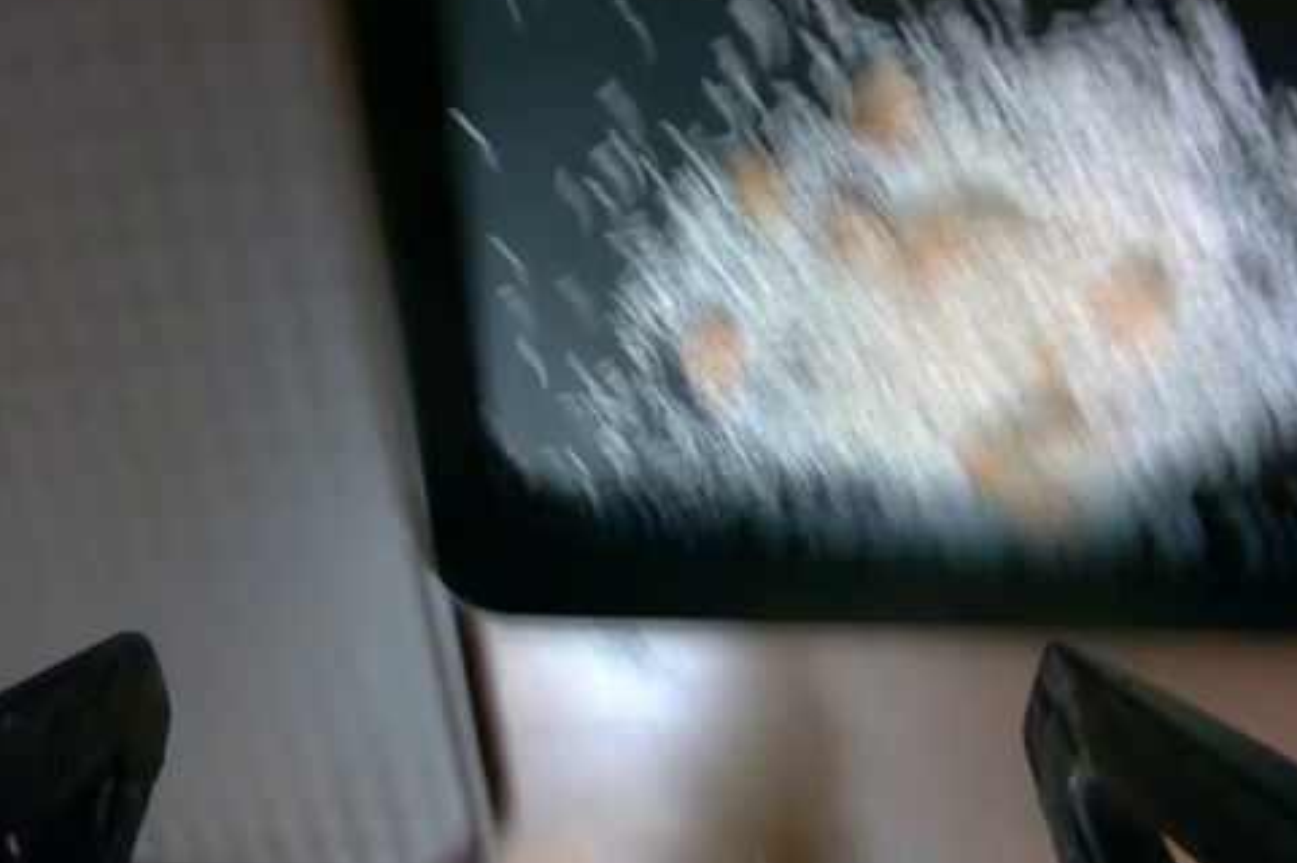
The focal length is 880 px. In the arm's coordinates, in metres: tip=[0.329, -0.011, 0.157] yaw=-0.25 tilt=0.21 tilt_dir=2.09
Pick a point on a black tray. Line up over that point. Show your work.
Black tray: pixel (535, 556)
Going straight down, the gripper lands at: (674, 363)
Error right in the picture ≈ -0.040 m
Error up in the picture ≈ -0.062 m
Picture right, in the arm's axes = (cos(yaw), sin(yaw)) = (cos(-0.25), sin(-0.25)) = (0.969, -0.247)
Picture up, in the arm's axes = (-sin(yaw), cos(yaw)) = (0.247, 0.969)
Move = error right × picture right + error up × picture up = -0.040 × (0.969, -0.247) + (-0.062) × (0.247, 0.969) = (-0.054, -0.050) m
Target = tip + move = (0.329, -0.011) + (-0.054, -0.050) = (0.275, -0.061) m
Distance to move = √((-0.054)² + (-0.050)²) = 0.074 m
Lined up to begin with (within 0.02 m)? 0.074 ≥ 0.02, so no
